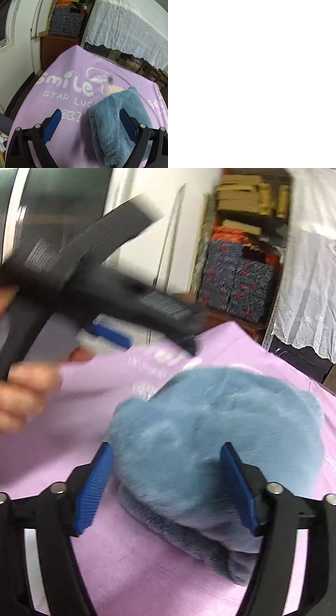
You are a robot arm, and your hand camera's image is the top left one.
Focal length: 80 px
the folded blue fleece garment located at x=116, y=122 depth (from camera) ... 15.1 centimeters
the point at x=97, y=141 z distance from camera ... 13.7 centimeters
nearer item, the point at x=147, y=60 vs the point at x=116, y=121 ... The point at x=116, y=121
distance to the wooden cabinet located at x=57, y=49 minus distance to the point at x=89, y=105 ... 79.2 centimeters
